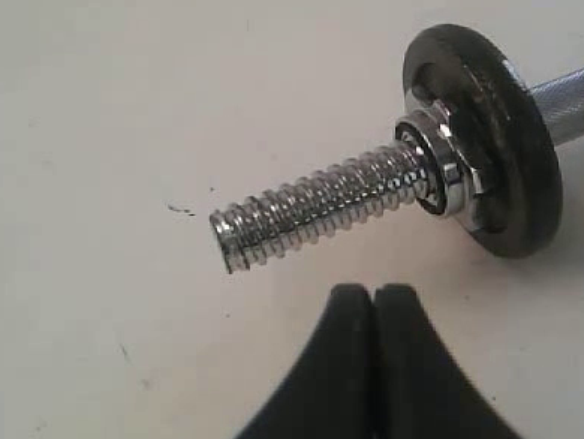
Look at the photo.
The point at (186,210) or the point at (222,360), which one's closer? the point at (222,360)
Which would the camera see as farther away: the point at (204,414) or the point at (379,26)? the point at (379,26)
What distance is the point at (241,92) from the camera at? 349 millimetres
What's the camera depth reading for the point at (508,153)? 211 millimetres
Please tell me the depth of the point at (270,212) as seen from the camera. 227 millimetres
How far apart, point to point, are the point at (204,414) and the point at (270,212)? 65 millimetres
